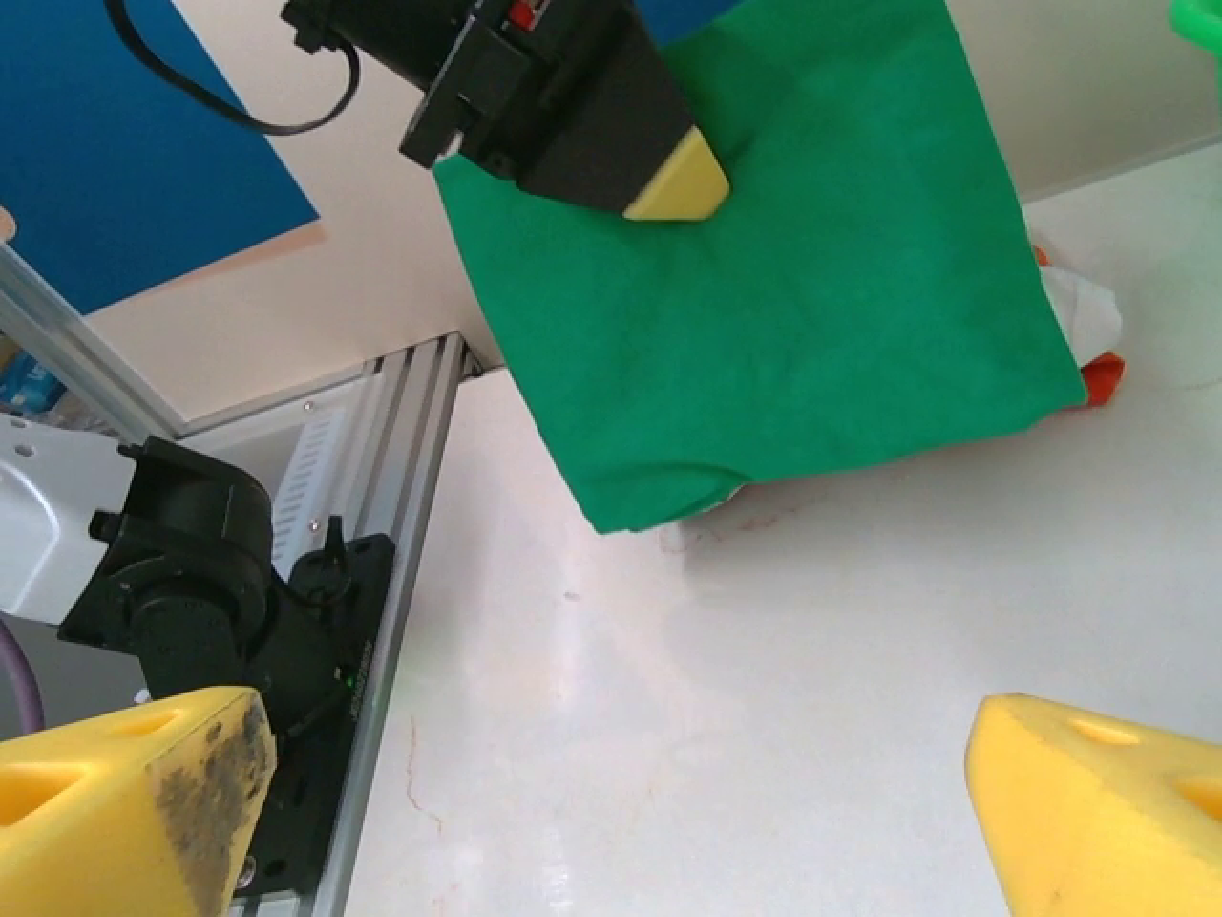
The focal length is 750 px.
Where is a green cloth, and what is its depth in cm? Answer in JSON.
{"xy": [854, 316], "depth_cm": 25.3}
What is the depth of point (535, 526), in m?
0.424
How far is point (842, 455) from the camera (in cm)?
26.8
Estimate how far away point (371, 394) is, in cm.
59.2
